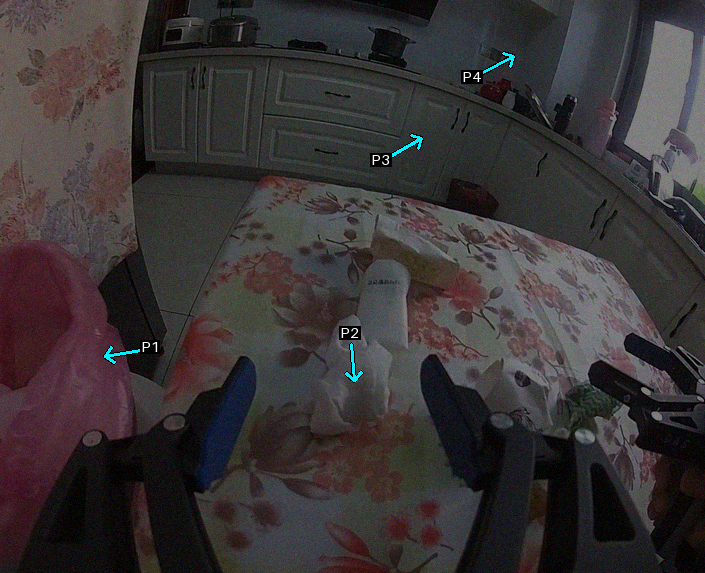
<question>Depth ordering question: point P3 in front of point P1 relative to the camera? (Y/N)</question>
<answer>N</answer>
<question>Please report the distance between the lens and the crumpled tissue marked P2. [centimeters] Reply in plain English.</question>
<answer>I'd estimate 17.3cm.</answer>
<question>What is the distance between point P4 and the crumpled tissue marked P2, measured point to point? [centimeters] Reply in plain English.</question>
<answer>My estimate is 246.2cm.</answer>
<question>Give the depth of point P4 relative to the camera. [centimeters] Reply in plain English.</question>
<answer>Somewhere near 150.9cm.</answer>
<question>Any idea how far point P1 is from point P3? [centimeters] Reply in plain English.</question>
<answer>I get 168.7cm.</answer>
